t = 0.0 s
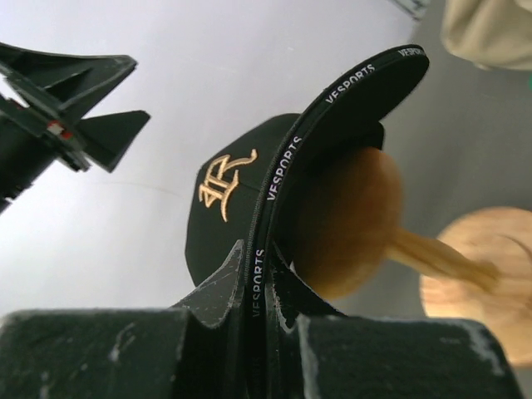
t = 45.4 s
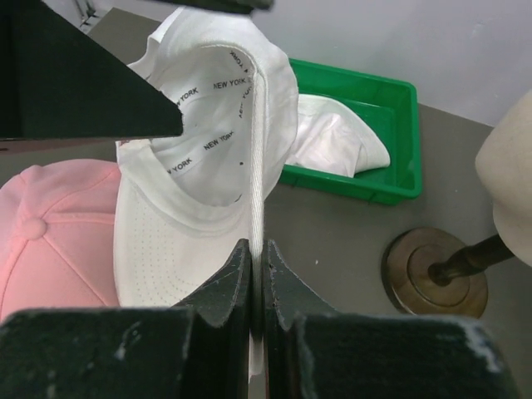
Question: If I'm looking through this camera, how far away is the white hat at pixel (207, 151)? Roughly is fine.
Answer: 245 mm

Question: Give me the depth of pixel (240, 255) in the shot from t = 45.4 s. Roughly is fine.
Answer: 120 mm

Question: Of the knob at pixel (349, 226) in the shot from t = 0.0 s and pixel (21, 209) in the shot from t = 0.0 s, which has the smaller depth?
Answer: The knob at pixel (349, 226) in the shot from t = 0.0 s

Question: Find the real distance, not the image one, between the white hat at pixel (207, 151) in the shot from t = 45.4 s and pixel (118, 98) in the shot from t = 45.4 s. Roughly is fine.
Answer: 111 mm

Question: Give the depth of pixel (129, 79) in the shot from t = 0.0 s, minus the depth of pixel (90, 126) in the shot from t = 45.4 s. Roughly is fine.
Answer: 452 mm

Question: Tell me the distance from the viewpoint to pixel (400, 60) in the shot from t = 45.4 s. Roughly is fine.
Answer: 607 mm

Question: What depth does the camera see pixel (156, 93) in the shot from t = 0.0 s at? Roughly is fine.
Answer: 599 mm

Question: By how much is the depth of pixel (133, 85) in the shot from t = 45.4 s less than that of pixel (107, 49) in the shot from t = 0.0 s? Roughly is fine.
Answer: 421 mm

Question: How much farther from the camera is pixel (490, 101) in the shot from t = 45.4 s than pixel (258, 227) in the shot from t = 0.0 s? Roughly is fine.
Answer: 520 mm

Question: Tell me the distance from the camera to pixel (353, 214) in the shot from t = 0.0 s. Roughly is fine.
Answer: 208 mm

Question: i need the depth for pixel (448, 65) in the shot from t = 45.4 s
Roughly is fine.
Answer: 584 mm

